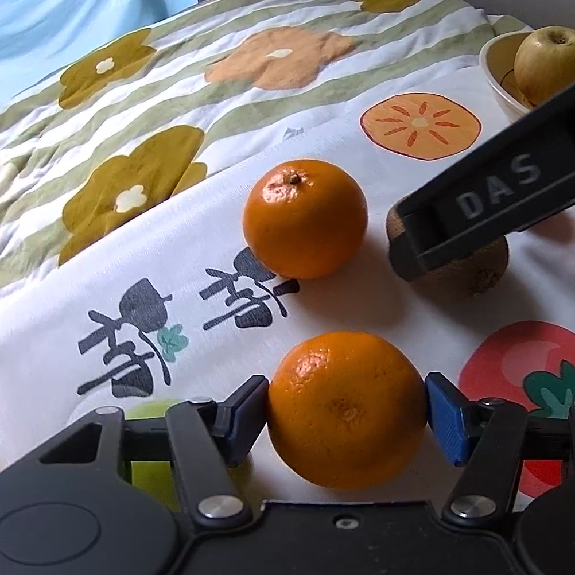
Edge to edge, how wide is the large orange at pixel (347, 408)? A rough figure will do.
2 in
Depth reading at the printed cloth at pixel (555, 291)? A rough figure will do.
8 in
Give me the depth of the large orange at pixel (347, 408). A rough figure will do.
5 in
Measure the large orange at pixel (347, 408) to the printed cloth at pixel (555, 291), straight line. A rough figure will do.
5 in
